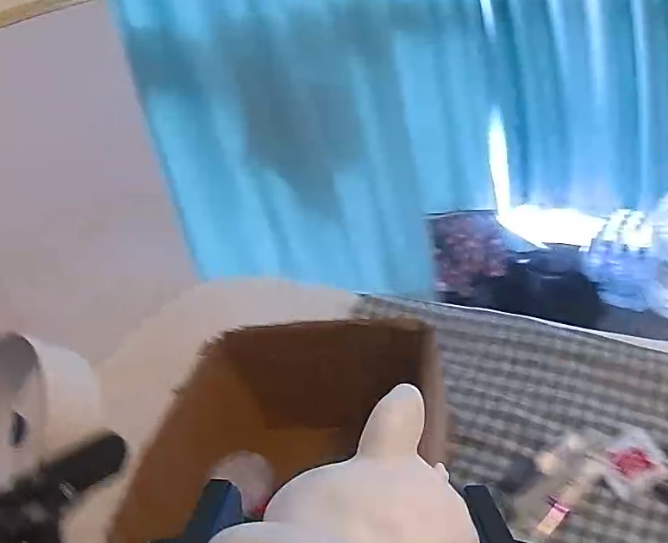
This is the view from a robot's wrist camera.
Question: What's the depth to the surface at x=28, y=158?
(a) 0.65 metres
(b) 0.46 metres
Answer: (a) 0.65 metres

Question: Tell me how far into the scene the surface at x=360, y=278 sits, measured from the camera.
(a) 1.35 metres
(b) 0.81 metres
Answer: (a) 1.35 metres

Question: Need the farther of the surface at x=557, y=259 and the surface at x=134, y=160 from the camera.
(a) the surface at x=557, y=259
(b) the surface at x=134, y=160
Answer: (a) the surface at x=557, y=259

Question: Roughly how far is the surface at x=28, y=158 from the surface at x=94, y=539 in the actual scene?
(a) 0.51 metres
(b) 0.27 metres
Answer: (a) 0.51 metres

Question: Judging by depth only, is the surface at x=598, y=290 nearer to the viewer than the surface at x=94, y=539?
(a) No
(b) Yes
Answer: (a) No

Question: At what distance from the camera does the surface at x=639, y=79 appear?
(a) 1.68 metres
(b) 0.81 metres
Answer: (a) 1.68 metres

